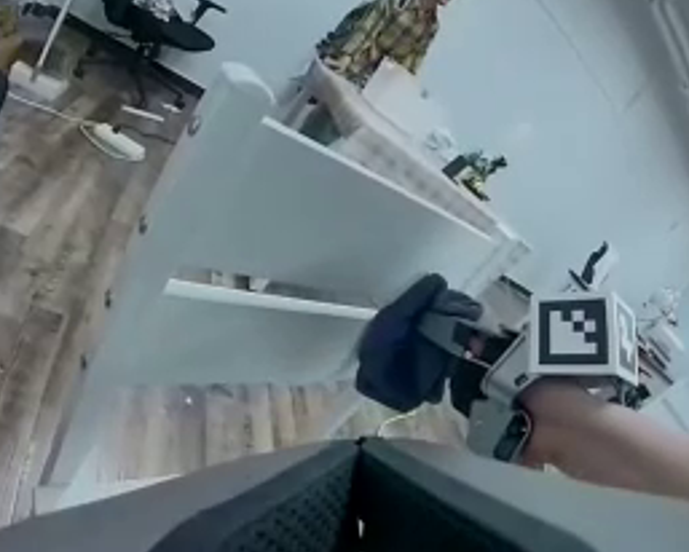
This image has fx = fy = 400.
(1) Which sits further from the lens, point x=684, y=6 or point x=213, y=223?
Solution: Point x=684, y=6.
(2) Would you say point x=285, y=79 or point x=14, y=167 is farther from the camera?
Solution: Point x=285, y=79.
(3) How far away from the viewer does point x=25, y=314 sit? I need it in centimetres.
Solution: 83 centimeters.
